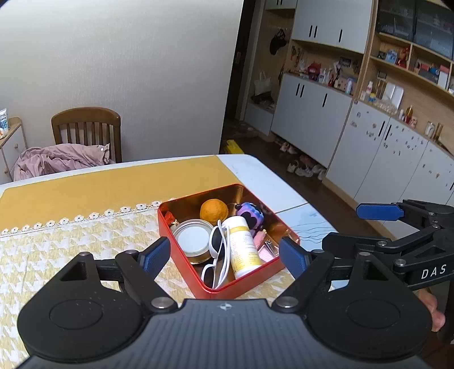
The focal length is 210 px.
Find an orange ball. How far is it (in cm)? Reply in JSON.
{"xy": [213, 209], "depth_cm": 36.4}
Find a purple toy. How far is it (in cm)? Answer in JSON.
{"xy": [251, 214], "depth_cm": 37.3}
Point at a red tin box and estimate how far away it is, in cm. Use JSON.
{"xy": [181, 261], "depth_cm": 28.5}
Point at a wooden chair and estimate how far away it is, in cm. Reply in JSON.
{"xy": [88, 130], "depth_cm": 92.7}
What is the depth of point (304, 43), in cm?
191.4
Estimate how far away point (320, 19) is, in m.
1.519
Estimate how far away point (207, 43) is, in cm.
100.6
